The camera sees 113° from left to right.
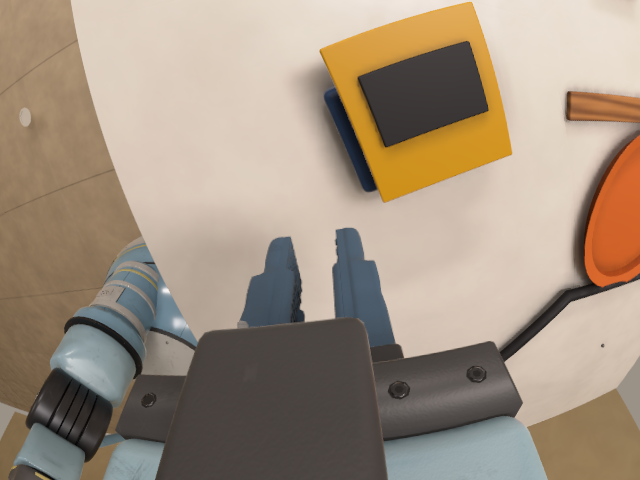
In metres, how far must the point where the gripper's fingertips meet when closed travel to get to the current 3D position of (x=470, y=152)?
0.220

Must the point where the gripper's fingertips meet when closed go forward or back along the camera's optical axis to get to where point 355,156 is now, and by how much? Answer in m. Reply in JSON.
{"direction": "forward", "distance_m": 0.166}

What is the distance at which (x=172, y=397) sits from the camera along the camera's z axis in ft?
0.223

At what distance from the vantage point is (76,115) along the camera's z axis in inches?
41.04

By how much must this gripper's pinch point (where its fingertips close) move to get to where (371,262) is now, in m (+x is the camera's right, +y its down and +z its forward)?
(0.021, 0.000, -0.036)

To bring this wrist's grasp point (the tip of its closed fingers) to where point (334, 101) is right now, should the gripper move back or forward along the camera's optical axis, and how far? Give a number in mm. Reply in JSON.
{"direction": "forward", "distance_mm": 137}

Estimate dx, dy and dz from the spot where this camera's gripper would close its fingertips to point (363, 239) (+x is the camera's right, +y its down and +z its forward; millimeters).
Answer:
(57, -9, 259)

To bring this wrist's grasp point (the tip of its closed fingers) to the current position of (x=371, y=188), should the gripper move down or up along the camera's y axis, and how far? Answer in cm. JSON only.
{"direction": "up", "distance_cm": 6.4}

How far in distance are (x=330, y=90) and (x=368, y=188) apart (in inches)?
4.38

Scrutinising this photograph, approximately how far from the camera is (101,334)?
1.575 feet

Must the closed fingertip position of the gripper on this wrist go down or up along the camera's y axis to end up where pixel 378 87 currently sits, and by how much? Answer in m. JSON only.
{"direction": "up", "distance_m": 0.139}

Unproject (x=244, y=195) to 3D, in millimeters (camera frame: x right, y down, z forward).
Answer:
(-92, -54, 384)

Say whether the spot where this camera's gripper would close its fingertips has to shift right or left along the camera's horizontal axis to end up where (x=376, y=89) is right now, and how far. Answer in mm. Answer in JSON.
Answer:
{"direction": "right", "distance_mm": 49}

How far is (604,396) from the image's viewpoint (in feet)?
7.035

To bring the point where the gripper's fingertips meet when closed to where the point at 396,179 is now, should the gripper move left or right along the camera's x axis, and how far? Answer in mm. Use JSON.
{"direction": "right", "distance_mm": 75}

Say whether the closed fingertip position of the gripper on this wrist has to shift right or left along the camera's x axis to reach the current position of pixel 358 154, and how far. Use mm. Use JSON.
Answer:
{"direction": "right", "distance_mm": 41}

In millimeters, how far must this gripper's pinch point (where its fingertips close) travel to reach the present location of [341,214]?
245

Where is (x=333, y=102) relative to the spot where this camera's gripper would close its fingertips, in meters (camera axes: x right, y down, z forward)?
(0.014, -0.142, 0.137)
